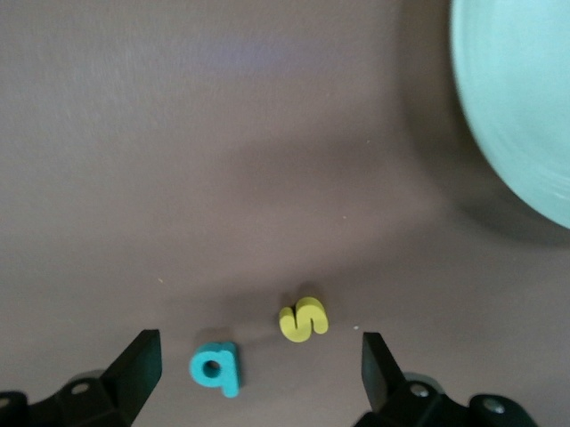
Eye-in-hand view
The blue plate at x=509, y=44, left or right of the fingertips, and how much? right 4.2 inches
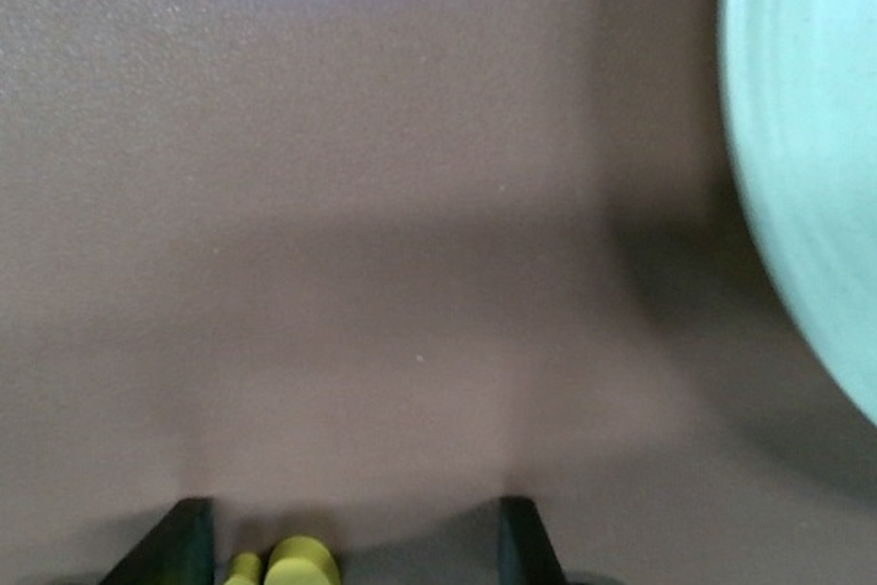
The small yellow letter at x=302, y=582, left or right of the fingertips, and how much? left 0.4 inches
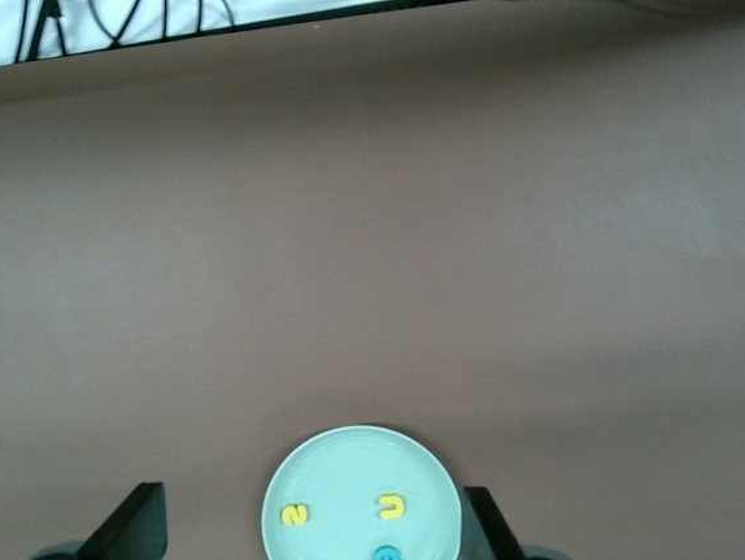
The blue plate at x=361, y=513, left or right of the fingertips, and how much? right 1.0 inches
